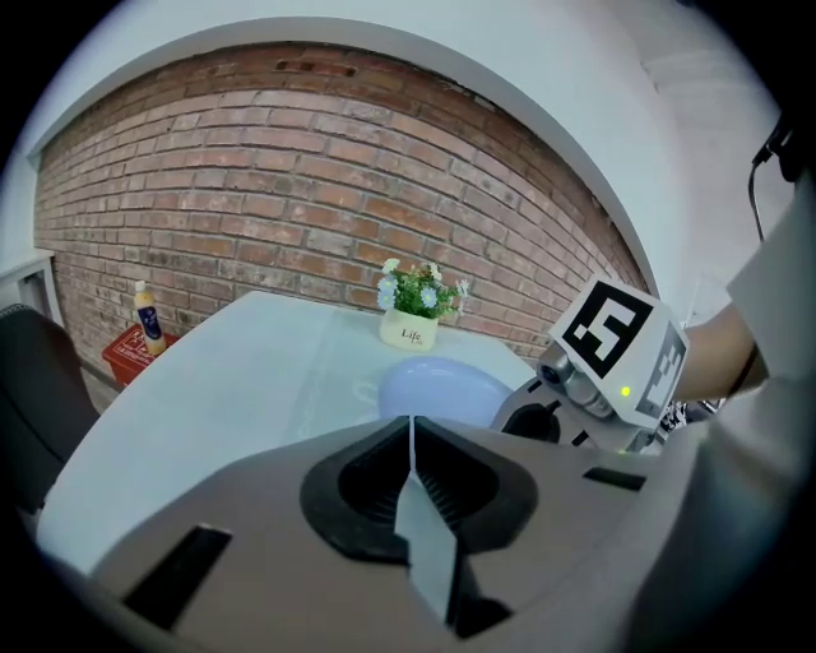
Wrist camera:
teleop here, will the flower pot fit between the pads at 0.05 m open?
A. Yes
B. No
B.
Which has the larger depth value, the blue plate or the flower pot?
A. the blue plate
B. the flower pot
B.
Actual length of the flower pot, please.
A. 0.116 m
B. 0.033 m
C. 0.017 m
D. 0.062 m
A.
